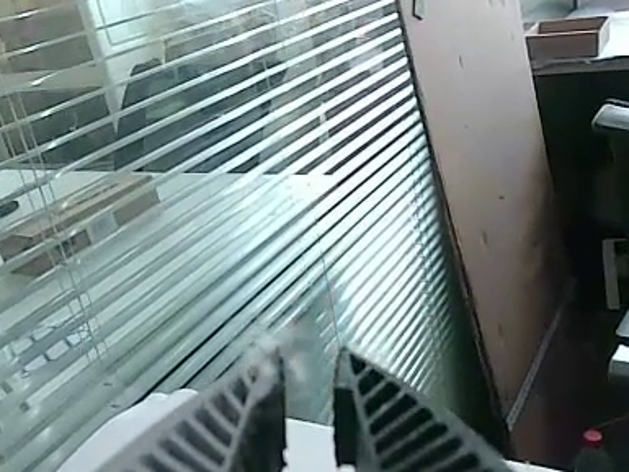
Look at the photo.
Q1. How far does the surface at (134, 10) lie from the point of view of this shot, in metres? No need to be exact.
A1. Its depth is about 0.61 metres.

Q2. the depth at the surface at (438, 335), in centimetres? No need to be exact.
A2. 113 centimetres from the camera.

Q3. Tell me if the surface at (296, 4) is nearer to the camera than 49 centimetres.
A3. No

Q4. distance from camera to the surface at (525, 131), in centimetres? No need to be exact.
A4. Somewhere near 138 centimetres.

